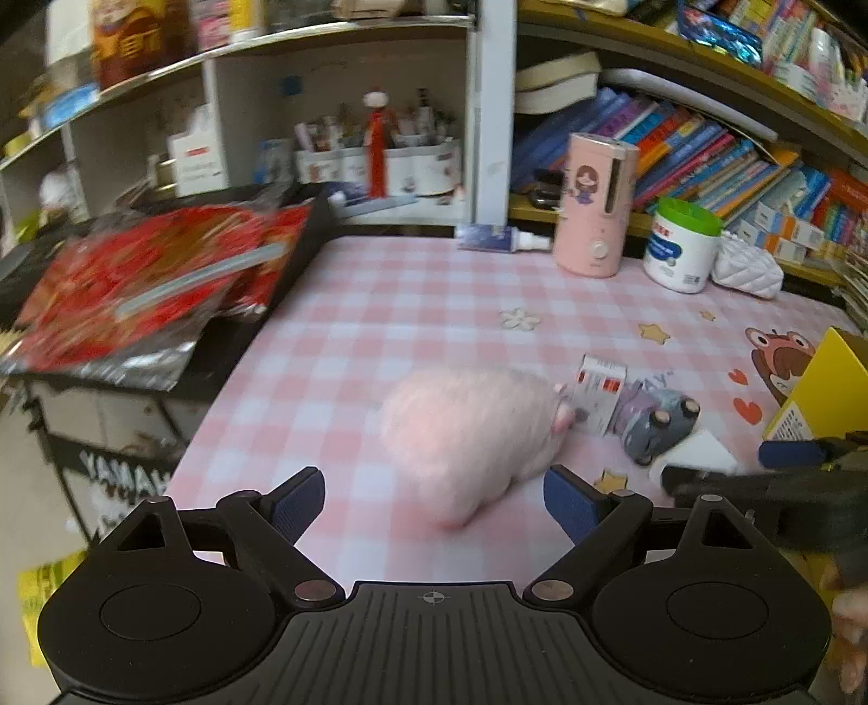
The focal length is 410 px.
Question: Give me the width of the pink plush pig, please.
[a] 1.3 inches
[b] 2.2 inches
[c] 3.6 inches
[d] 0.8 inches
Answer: c

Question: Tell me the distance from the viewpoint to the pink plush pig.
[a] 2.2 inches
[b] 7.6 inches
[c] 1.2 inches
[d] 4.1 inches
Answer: b

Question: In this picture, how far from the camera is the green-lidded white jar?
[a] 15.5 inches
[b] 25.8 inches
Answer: a

